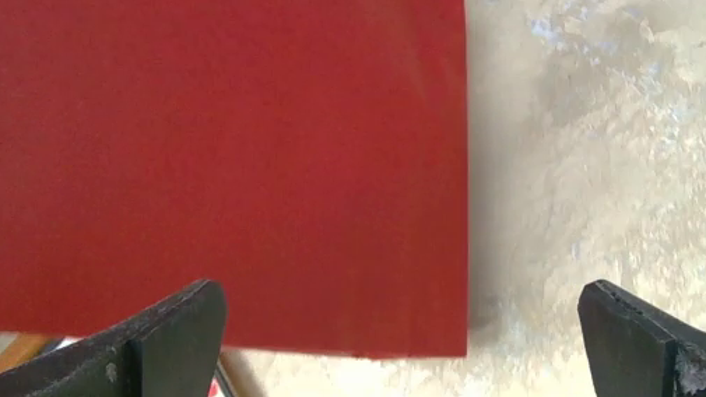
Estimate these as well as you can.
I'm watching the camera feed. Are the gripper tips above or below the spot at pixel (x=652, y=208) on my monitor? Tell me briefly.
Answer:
In the frame, the gripper tips are below the spot at pixel (x=652, y=208).
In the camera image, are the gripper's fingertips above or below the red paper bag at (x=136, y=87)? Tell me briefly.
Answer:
The gripper's fingertips appear below the red paper bag at (x=136, y=87) in the camera image.
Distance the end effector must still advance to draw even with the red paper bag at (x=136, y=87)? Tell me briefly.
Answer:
Around 9.9 cm to go.
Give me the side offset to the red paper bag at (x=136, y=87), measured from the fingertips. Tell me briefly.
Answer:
It comes to 9.9 cm to the left.
